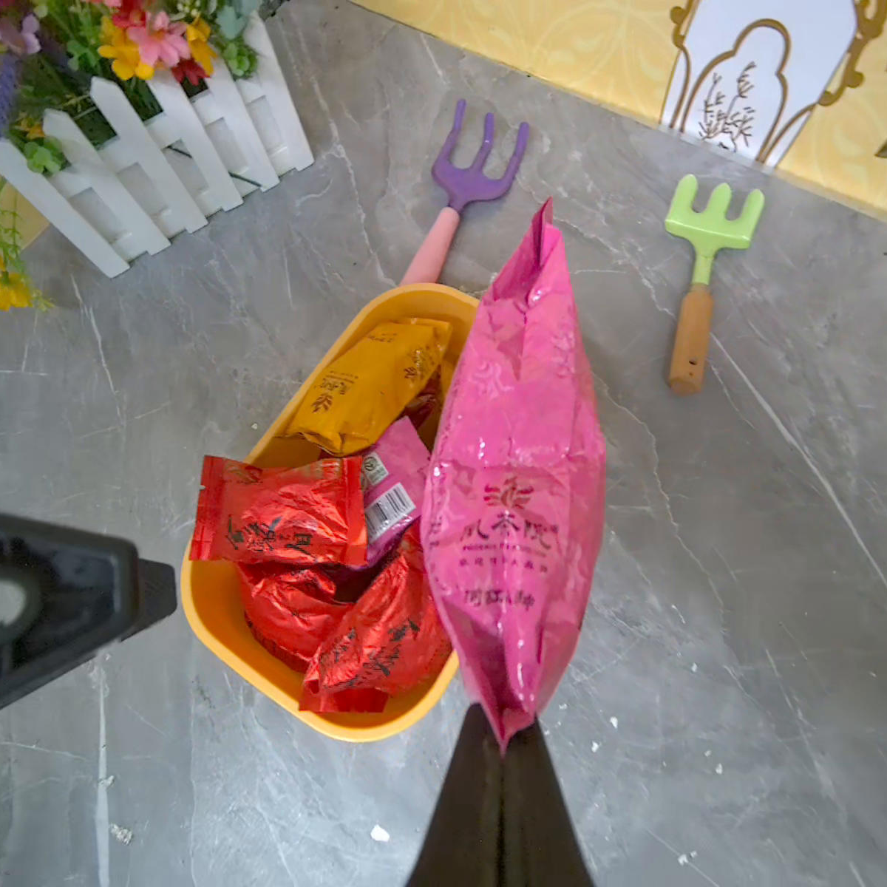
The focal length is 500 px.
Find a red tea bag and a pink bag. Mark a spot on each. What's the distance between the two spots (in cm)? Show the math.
Red tea bag: at (286, 515), depth ≈ 25.7 cm
Pink bag: at (512, 503), depth ≈ 9.7 cm
Difference in the image plane ≈ 11.2 cm
Depth difference = 25.7 - 9.7 = 16.0 cm
Distance = √(difference in the image plane² + depth difference²) = √(11.2² + 16.0²) = 19.5 cm
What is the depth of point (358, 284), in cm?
41.7
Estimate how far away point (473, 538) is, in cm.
9.6
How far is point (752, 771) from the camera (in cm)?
29.3
